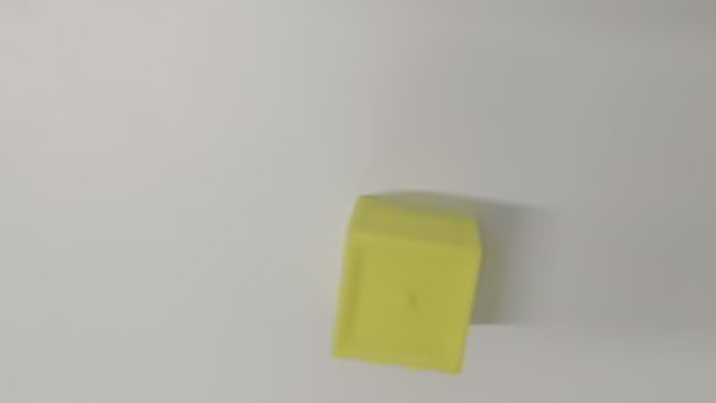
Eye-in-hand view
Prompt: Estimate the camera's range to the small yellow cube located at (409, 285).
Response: Its depth is about 15.1 inches.

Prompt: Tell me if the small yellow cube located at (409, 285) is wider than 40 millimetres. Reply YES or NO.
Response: YES

